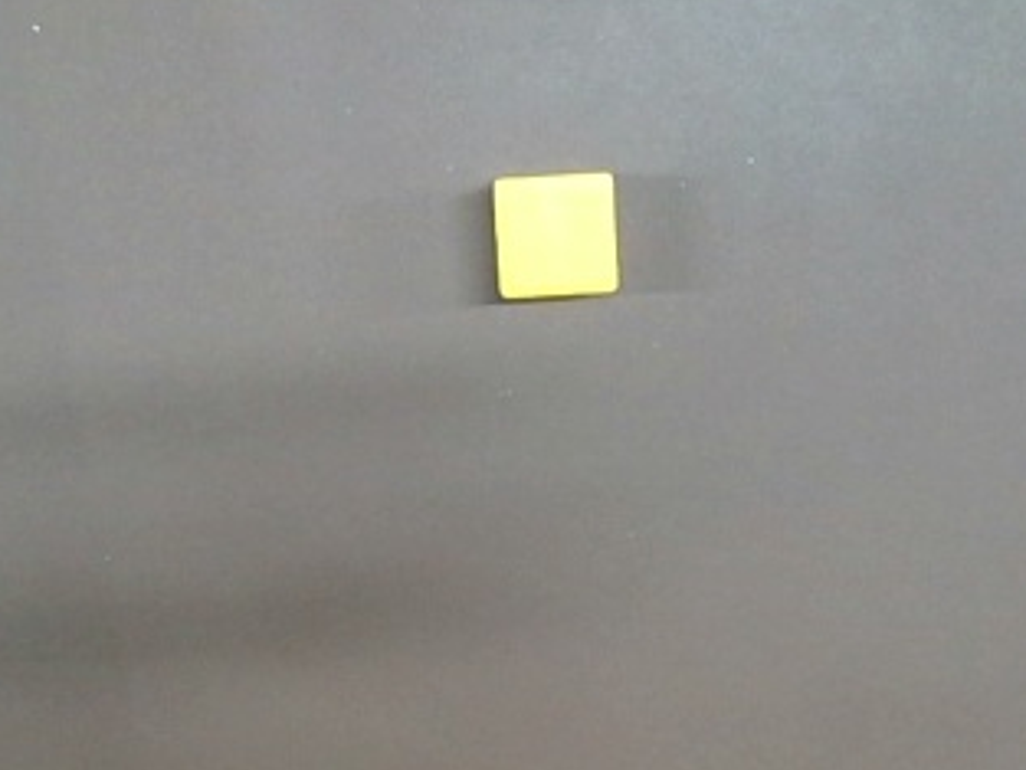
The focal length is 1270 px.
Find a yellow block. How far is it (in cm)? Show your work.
Position in the image: (555, 221)
Edges: (552, 174), (560, 295)
Apparent size = sqrt((560 - 552)^2 + (295 - 174)^2) = 121 px
Actual size ≈ 4.9 cm
Depth = focal length * actual size / apparent size = 1270 * 4.9 / 121 = 51.4 cm
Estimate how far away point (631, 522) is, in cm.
60.2
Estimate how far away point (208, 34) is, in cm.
55.7
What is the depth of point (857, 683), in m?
0.617
